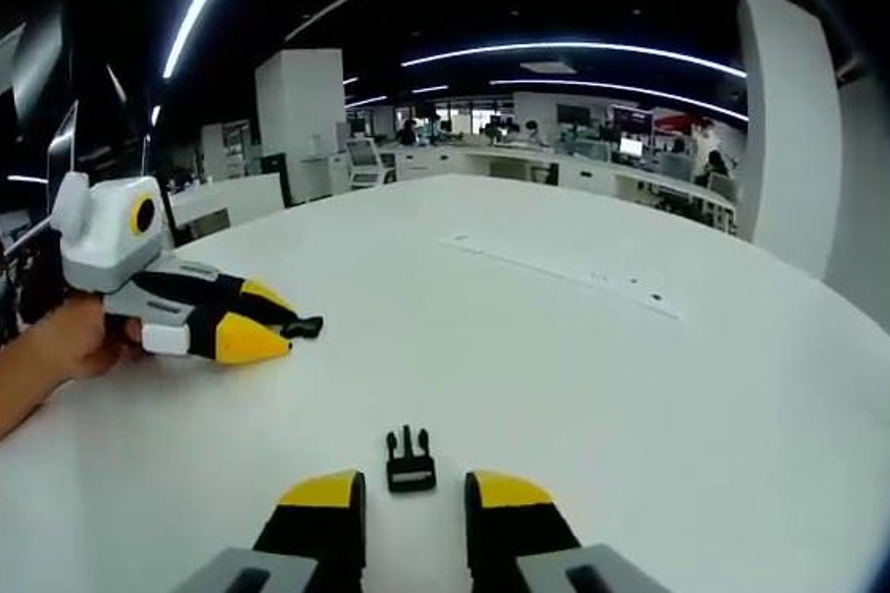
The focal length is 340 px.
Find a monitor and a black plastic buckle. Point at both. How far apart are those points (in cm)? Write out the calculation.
Monitor: at (631, 147), depth: about 325.0 cm
Black plastic buckle: at (410, 472), depth: about 13.0 cm
Gap in the image plane: about 376.1 cm
Depth gap = 325.0 - 13.0 = 312.0 cm
Distance = sqrt(gap in the image plane^2 + depth gap^2) = sqrt(376.1^2 + 312.0^2) = 488.7 cm
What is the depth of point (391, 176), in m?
3.079
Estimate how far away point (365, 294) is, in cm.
27.6
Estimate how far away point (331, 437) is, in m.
0.153
